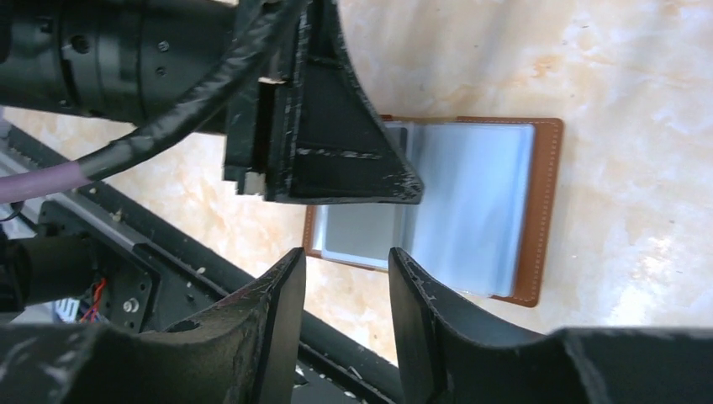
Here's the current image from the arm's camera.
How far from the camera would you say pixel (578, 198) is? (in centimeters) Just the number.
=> 20.0
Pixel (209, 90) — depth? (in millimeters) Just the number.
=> 90
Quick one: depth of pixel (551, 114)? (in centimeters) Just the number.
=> 20.6
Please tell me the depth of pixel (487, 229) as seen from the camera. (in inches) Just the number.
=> 8.1
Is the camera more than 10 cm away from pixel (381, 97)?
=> yes
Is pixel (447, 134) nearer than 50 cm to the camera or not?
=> yes
